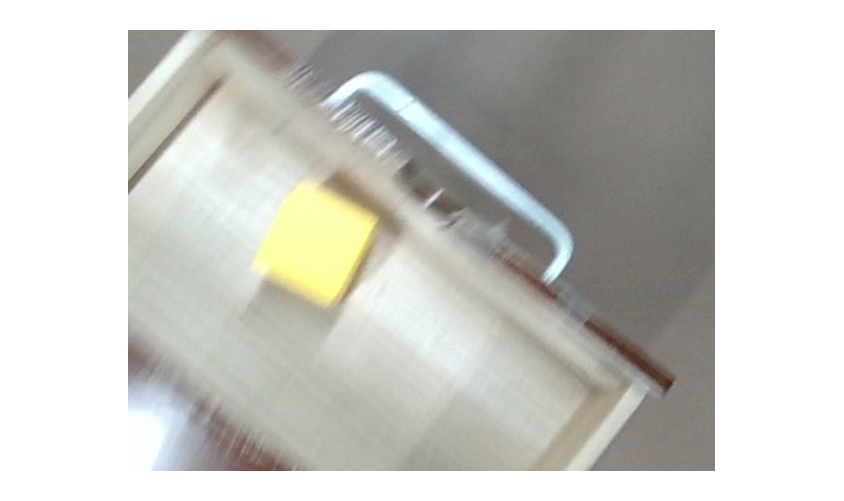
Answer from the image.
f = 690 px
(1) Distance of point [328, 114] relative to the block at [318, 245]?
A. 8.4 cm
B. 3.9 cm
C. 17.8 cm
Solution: A
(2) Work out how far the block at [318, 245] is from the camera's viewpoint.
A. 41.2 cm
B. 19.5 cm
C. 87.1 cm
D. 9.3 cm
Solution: A
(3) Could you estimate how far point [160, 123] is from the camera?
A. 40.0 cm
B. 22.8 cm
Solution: A
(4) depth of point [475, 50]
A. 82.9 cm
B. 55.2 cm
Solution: B
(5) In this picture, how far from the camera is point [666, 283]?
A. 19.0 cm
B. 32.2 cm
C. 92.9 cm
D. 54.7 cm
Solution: D
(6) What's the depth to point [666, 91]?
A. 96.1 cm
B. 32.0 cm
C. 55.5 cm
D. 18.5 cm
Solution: C
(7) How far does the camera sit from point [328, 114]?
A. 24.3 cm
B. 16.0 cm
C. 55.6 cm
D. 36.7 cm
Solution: D
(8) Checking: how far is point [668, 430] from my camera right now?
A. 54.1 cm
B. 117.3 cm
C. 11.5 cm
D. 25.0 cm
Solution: A
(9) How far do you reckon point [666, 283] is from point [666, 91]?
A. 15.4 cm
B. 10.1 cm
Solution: A
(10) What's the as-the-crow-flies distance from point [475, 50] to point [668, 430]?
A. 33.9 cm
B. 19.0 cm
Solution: A
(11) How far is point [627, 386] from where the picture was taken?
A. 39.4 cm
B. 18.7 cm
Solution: A
